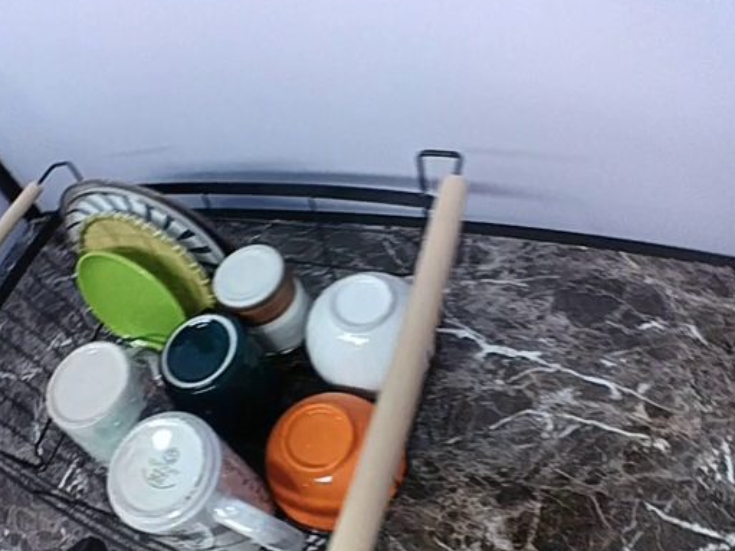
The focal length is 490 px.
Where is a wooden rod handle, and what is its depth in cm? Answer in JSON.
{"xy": [358, 522], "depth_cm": 20.3}
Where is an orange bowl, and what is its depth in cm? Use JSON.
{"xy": [318, 439], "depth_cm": 35.7}
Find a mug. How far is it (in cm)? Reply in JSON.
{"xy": [180, 486], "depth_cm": 29.1}
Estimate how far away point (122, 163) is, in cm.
66.6
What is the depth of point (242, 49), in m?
0.454
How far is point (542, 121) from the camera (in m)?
0.416
